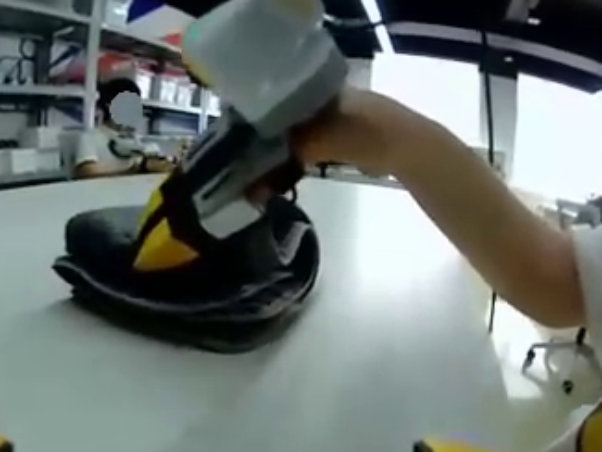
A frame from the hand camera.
| closer to viewer the surface at (360, 156) vs the surface at (397, 78) | The surface at (360, 156). |
| the dark towel at (193, 278) to the bare forearm at (464, 202) dist | 19.0 centimeters. |
| Euclidean distance the surface at (121, 360) to the surface at (397, 78) | 622.5 centimeters. |
| further back: the dark towel at (193, 278) or the surface at (121, 360) | The dark towel at (193, 278). |
| camera-to-bare forearm at (464, 202) distance | 23.6 centimeters. |
| range to the surface at (302, 6) | 16.9 centimeters. |
